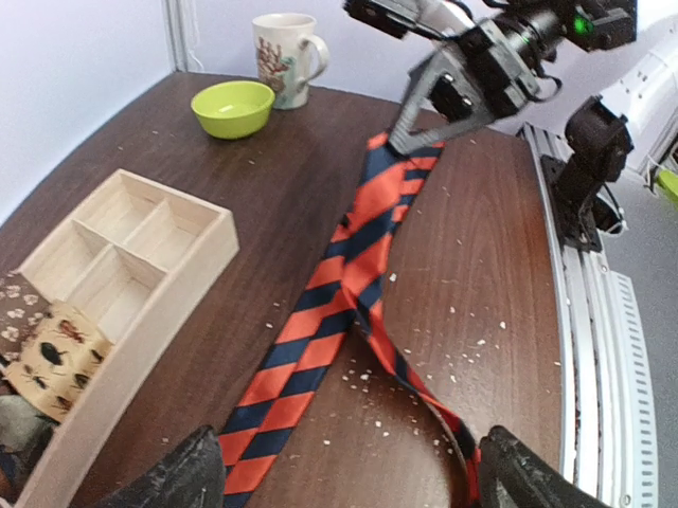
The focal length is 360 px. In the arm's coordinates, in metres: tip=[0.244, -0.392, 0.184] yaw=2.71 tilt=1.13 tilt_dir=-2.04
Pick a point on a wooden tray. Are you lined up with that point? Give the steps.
Wooden tray: at (111, 274)
Where the gripper would land, going straight down: (332, 489)
Offset right in the picture ≈ -0.209 m
Offset up in the picture ≈ 0.149 m
Picture right, in the arm's axes = (cos(yaw), sin(yaw)) = (cos(2.71), sin(2.71)) = (-0.908, 0.418)
Picture up, in the arm's axes = (-sin(yaw), cos(yaw)) = (-0.418, -0.908)
Move = offset right × picture right + offset up × picture up = -0.209 × (-0.908, 0.418) + 0.149 × (-0.418, -0.908) = (0.127, -0.223) m
Goal = tip + move = (0.244, -0.392) + (0.127, -0.223) = (0.371, -0.615) m
Distance to move = √(0.127² + (-0.223)²) = 0.257 m
Lined up (within 0.02 m)? 0.257 ≥ 0.02, so no
